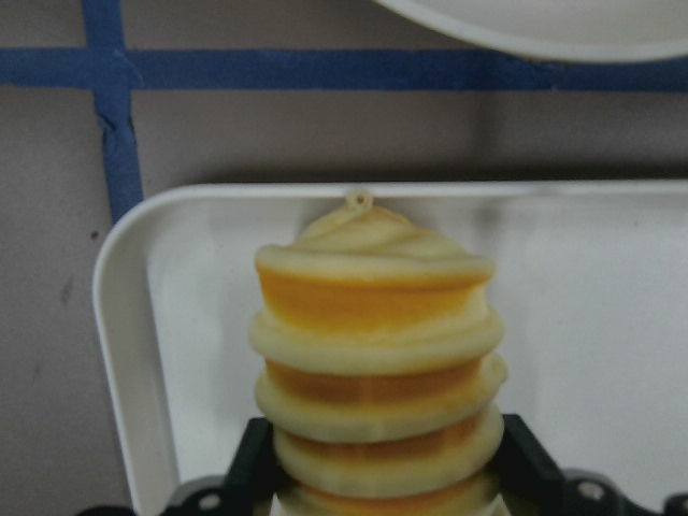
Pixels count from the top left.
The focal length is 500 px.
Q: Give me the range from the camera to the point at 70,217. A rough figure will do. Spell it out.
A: Fifteen centimetres.
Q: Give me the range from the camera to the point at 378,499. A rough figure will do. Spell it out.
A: Eleven centimetres.
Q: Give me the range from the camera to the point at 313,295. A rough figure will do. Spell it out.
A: Eleven centimetres.
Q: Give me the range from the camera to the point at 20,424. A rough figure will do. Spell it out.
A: Seventeen centimetres.
